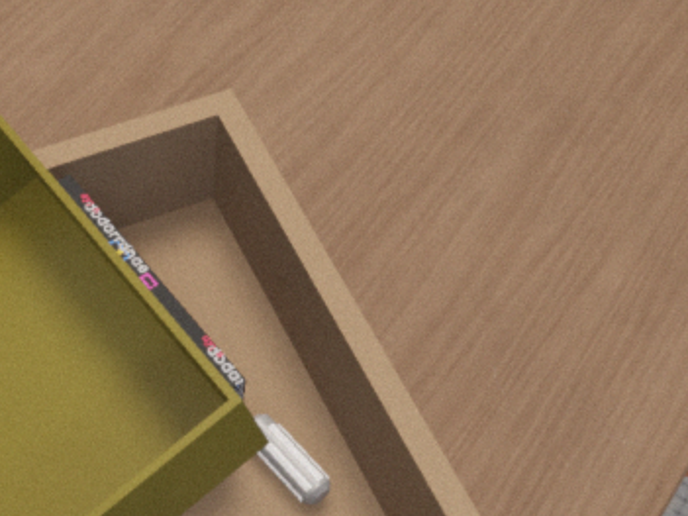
which is nearer, the point at (97,167) or the tray at pixel (12,426)
The tray at pixel (12,426)

Guess how far the point at (302,301) is from the lens.
638 millimeters

Distance of the tray at pixel (12,426) relative to the screwdriver at pixel (293,464)?
148 millimeters

which is nearer, the screwdriver at pixel (293,464) or the point at (334,203)
The screwdriver at pixel (293,464)

What's the camera's distance to the point at (555,173)?
768 millimeters

